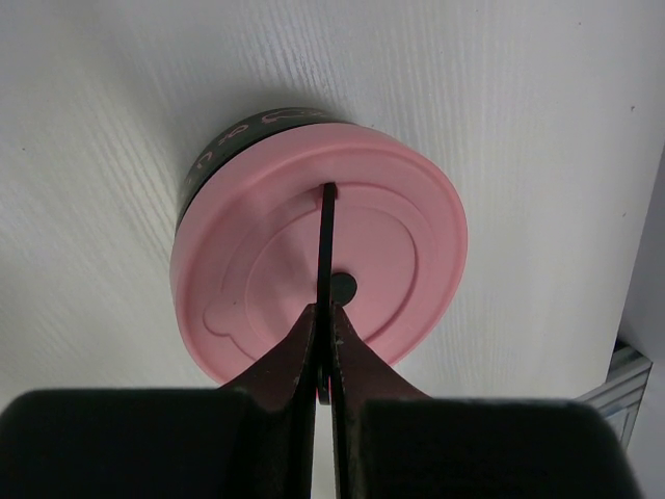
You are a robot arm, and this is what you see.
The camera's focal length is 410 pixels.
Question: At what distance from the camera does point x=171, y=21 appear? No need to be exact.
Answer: 17cm.

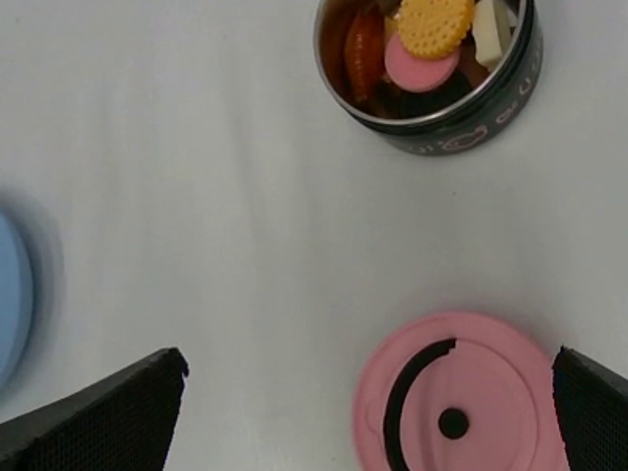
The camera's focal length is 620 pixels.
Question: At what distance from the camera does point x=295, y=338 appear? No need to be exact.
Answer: 40cm.

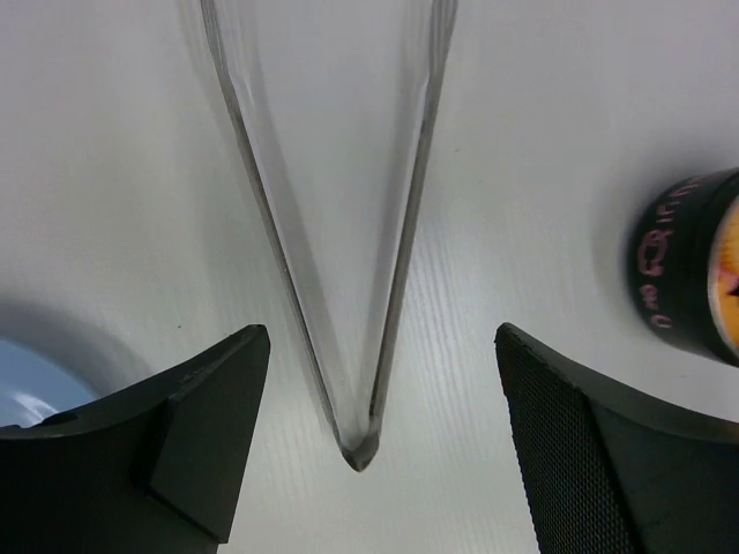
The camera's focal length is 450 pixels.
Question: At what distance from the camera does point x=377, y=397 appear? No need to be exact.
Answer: 27cm.

